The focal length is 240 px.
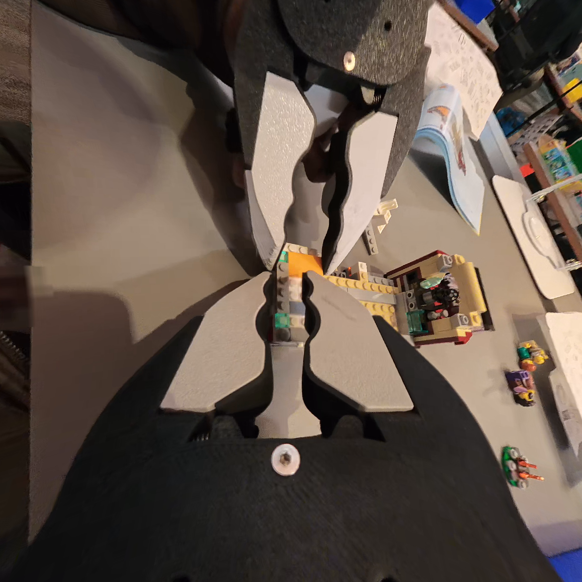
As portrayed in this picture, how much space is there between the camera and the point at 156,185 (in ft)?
0.512

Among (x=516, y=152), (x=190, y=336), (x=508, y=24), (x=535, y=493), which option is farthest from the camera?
(x=516, y=152)

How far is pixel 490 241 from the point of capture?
354mm

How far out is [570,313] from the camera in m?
0.303

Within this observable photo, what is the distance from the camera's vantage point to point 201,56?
18.4cm

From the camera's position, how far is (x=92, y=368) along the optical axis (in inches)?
4.57

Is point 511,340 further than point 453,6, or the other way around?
point 453,6

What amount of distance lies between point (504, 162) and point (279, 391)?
63.7 centimetres

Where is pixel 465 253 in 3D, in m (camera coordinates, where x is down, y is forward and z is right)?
(-0.048, 0.311, 0.222)

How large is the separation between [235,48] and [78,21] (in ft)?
0.510

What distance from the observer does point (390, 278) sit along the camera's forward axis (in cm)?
21.0

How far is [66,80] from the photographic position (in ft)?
0.490

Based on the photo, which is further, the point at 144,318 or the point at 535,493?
the point at 535,493

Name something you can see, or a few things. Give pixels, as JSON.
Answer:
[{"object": "small white brick", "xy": [296, 289]}]

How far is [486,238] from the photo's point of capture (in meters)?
0.352

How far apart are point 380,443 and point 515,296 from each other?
0.410 meters

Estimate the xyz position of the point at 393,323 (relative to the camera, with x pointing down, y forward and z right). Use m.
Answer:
(0.026, 0.191, 0.080)
